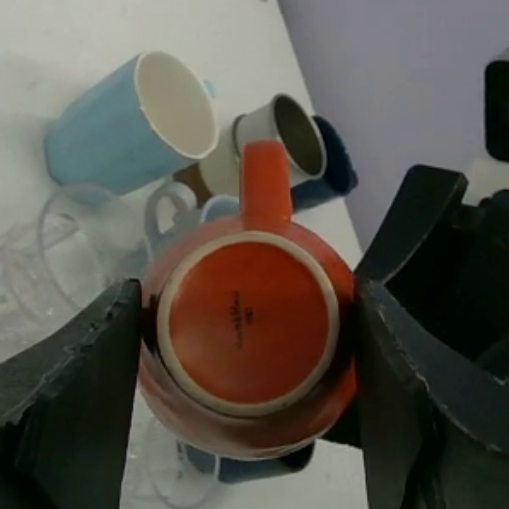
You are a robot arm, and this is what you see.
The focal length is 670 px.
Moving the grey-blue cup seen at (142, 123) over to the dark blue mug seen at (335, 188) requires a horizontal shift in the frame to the right.
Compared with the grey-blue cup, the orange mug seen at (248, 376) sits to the right in the photo.
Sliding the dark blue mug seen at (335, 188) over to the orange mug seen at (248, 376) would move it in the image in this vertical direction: down.
